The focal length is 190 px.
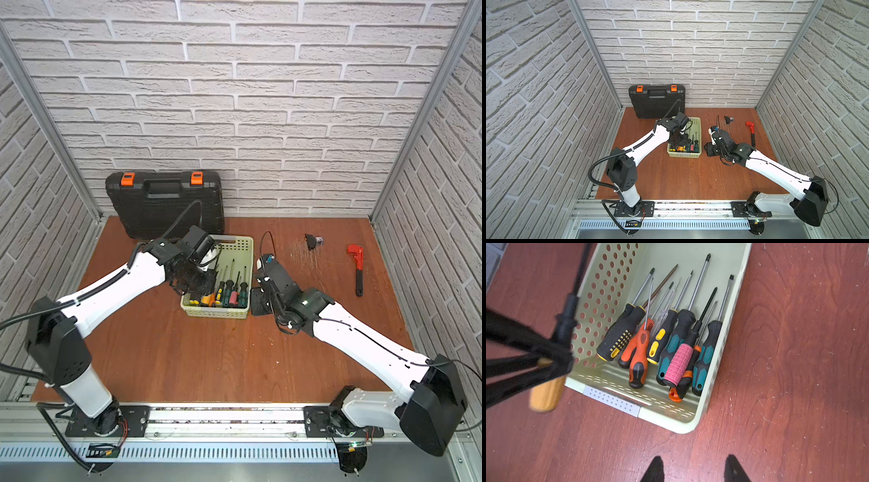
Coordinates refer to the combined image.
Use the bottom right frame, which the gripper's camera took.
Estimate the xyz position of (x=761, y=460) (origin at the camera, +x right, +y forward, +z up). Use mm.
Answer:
(107, 226, -116)

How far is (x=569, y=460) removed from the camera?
1.068 feet

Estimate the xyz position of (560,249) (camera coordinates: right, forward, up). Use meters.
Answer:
(-0.255, 0.446, 0.235)

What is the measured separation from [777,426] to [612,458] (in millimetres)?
245

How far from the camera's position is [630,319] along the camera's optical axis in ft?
0.983

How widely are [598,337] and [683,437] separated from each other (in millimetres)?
189

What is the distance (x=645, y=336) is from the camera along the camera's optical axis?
29.6cm

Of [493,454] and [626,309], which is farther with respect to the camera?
[493,454]

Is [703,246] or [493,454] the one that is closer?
[703,246]

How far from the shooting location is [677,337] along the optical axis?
0.274 meters

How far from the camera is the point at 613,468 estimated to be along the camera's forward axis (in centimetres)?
29.5

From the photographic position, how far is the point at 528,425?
14.56 inches

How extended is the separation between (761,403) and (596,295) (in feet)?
0.893

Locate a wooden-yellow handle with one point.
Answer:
(546, 396)

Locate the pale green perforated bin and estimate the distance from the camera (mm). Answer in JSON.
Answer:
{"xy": [674, 424], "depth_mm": 190}

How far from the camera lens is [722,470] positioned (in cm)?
24.0

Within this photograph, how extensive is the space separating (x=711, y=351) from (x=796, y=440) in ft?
0.490

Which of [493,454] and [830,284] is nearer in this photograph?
[830,284]

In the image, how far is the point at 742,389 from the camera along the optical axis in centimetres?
25.0
